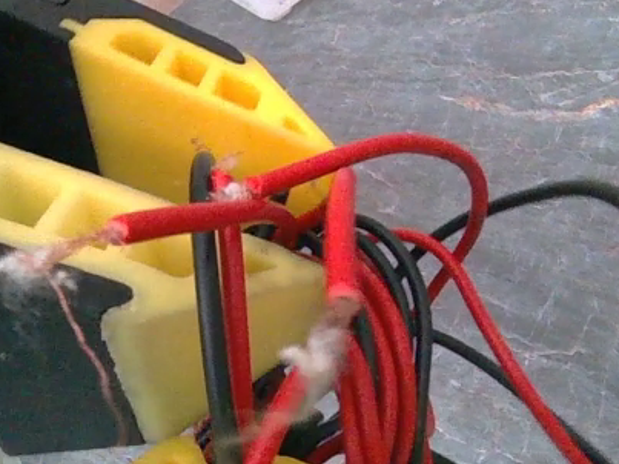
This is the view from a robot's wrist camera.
1. Tell me how far into the scene point 418,91 sits, measured from the camera. No need to be exact.
46 cm
2. Check whether the distance from the camera to point 582,159 exceeds 84 cm.
no
3. Find the distance between point 178,131 and the camera. No need to be exact.
13 cm
